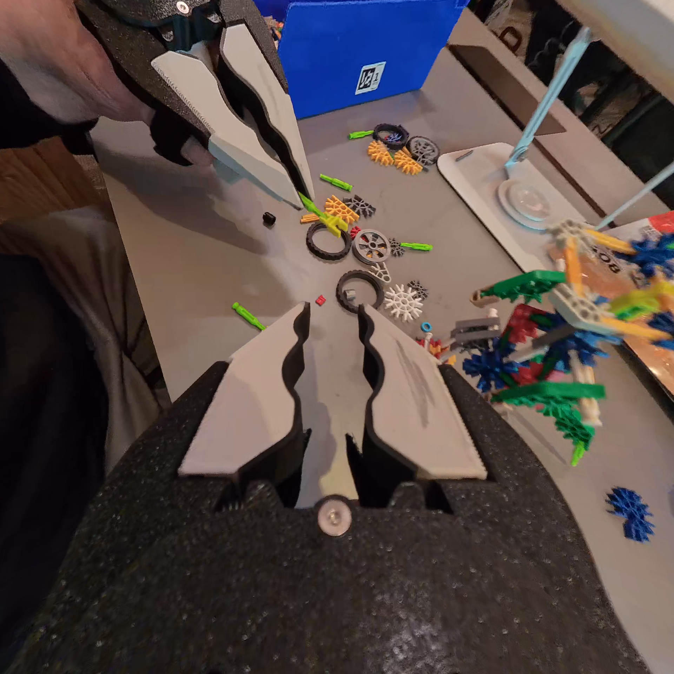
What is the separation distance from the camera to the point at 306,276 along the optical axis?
0.260 metres

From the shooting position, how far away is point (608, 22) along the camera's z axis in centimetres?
22.8

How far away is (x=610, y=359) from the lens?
0.301m

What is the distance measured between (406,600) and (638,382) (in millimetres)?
398

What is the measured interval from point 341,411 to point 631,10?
373 millimetres

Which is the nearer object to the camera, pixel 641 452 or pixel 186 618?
pixel 186 618

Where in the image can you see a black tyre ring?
(359,295)

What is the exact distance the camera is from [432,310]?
276 mm

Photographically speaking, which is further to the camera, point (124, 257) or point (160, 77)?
point (124, 257)

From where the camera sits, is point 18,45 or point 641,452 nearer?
point 18,45

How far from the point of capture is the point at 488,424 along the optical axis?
7.4 cm

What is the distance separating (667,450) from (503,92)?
1.931 feet

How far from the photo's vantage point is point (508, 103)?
1.601ft

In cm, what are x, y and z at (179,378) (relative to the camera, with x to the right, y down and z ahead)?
(-11.2, 3.0, 20.1)

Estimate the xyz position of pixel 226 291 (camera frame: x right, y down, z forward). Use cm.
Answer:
(-9.2, -3.8, 23.6)

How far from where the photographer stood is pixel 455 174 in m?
0.366

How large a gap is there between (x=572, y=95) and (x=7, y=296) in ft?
9.001

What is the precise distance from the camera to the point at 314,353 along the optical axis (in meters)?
0.231
